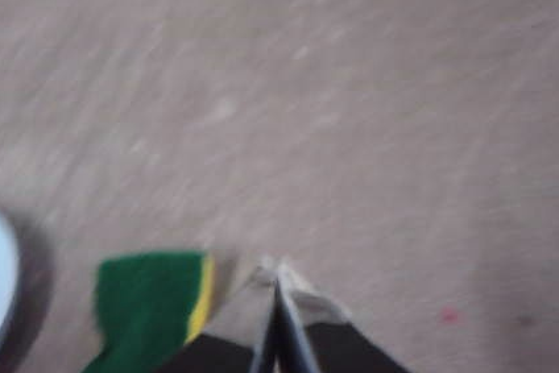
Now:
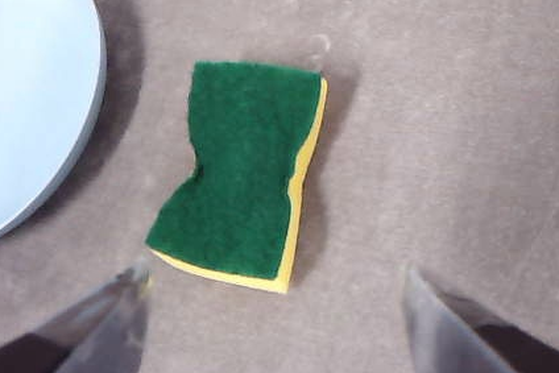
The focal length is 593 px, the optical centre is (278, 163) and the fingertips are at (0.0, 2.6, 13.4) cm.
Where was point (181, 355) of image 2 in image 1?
out of view
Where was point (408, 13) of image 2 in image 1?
[267, 210]
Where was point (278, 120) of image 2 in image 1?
[170, 293]
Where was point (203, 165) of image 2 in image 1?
[108, 346]
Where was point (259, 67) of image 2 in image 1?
[152, 255]
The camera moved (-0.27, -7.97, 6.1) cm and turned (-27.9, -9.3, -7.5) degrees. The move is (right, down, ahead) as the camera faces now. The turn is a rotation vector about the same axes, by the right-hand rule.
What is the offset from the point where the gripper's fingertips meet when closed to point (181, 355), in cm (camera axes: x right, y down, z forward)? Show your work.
Same point in image 1: out of view, so can't triangulate
Depth by eye ≈ 29.2 cm
Right of the camera = (x − centre x) × depth ÷ focal length = (181 − 278) × 29.2 ÷ 593 = -4.8 cm
Down from the camera = (y − centre y) × depth ÷ focal length = (355 − 163) × 29.2 ÷ 593 = 9.5 cm
From the fingertips = (right, down, depth) − fingertips = (-4.8, 9.5, 29.2) − (0.0, 2.6, 13.4) = (-4.8, 6.9, 15.8) cm
If I closed now, would that point be between the fingertips? no
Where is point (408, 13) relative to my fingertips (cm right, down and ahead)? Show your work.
Same point in image 1: (267, 210)
Lens distortion: small
With the camera's turn undone = (267, 210) rotated by (27.9, 9.3, 7.5) degrees = (383, -89)
Disparity in y = -89 − 13 = -102 px
Pixels from centre = -89 − 163 = -252 px
Depth = (focal length × move down − pixels from centre × move ahead) ÷ disparity = (593 × (-7.97) − (-252) × 6.1) ÷ (-102) = (-4726.21 − (-1537.2)) ÷ (-102) = -3189.01 ÷ (-102) = 31.3 cm
Right of the camera = (x − centre x) × depth ÷ focal length = (408 − 278) × 31.3 ÷ 593 = 6.9 cm
Down from the camera = (y − centre y) × depth ÷ focal length = (13 − 163) × 31.3 ÷ 593 = -7.9 cm
From the fingertips = (right, down, depth) − fingertips = (6.9, -7.9, 31.3) − (0.0, 2.6, 13.4) = (6.9, -10.5, 17.9) cm
If I closed now, would that point be between the fingertips? no
